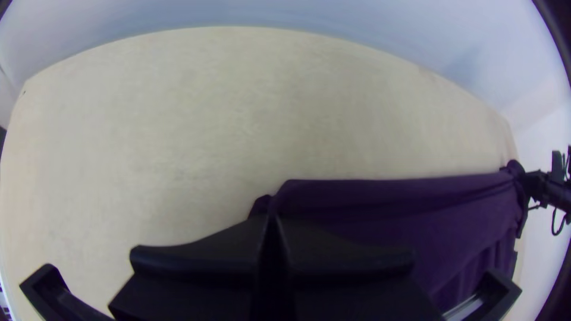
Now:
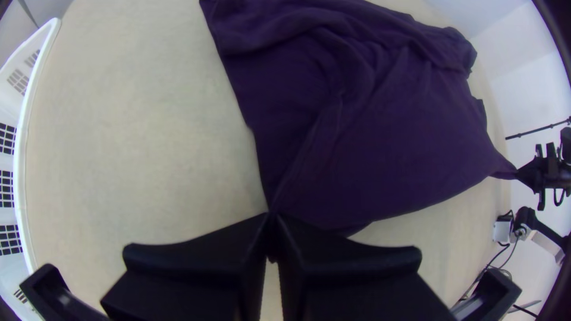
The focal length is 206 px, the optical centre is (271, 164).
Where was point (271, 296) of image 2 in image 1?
out of view
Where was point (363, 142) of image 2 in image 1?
out of view
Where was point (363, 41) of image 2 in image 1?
out of view
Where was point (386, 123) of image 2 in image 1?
out of view
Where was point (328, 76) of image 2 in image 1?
out of view
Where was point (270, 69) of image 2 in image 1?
out of view
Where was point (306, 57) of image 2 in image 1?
out of view
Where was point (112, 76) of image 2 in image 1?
out of view
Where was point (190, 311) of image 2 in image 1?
on the gripper
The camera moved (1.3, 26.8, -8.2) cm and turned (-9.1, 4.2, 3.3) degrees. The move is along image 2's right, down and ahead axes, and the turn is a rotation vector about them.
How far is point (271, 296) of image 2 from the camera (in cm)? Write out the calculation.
Same point in image 1: out of view, so can't triangulate
Depth ~ 15.6 cm
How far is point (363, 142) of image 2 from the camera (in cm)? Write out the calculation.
Same point in image 1: out of view, so can't triangulate
Depth ~ 18.1 cm
